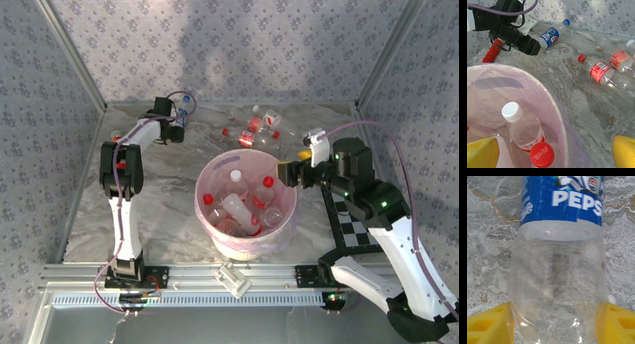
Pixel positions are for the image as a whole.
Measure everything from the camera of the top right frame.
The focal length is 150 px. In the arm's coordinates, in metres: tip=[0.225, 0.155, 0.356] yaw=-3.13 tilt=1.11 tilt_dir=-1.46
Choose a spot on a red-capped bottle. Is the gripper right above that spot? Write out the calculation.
Red-capped bottle: at (542, 154)
Where the gripper would land: (567, 160)
Error right in the picture ≈ -0.037 m
Error up in the picture ≈ 0.018 m
Picture right, in the arm's axes = (cos(yaw), sin(yaw)) = (cos(-3.13), sin(-3.13)) = (-1.000, -0.012)
Picture up, in the arm's axes = (-sin(yaw), cos(yaw)) = (0.012, -1.000)
Move = error right · picture right + error up · picture up = -0.037 · (-1.000, -0.012) + 0.018 · (0.012, -1.000) = (0.037, -0.018) m
Target = tip + move = (0.225, 0.155) + (0.037, -0.018) = (0.262, 0.137) m
Distance to move = √(0.037² + (-0.018)²) = 0.041 m
Lined up (within 0.02 m)? 0.041 ≥ 0.02, so no
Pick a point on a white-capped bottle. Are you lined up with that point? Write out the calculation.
White-capped bottle: at (522, 129)
Where the gripper would land: (567, 160)
Error right in the picture ≈ -0.094 m
Error up in the picture ≈ 0.080 m
Picture right, in the arm's axes = (cos(yaw), sin(yaw)) = (cos(-3.13), sin(-3.13)) = (-1.000, -0.012)
Picture up, in the arm's axes = (-sin(yaw), cos(yaw)) = (0.012, -1.000)
Move = error right · picture right + error up · picture up = -0.094 · (-1.000, -0.012) + 0.080 · (0.012, -1.000) = (0.095, -0.079) m
Target = tip + move = (0.225, 0.155) + (0.095, -0.079) = (0.320, 0.076) m
Distance to move = √(0.095² + (-0.079)²) = 0.124 m
Lined up (within 0.02 m)? 0.124 ≥ 0.02, so no
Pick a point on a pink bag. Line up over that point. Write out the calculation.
Pink bag: at (488, 87)
Where the gripper would land: (567, 160)
Error right in the picture ≈ -0.136 m
Error up in the picture ≈ 0.134 m
Picture right, in the arm's axes = (cos(yaw), sin(yaw)) = (cos(-3.13), sin(-3.13)) = (-1.000, -0.012)
Picture up, in the arm's axes = (-sin(yaw), cos(yaw)) = (0.012, -1.000)
Move = error right · picture right + error up · picture up = -0.136 · (-1.000, -0.012) + 0.134 · (0.012, -1.000) = (0.138, -0.132) m
Target = tip + move = (0.225, 0.155) + (0.138, -0.132) = (0.363, 0.023) m
Distance to move = √(0.138² + (-0.132)²) = 0.191 m
Lined up before moving (within 0.02 m)? 0.191 ≥ 0.02, so no
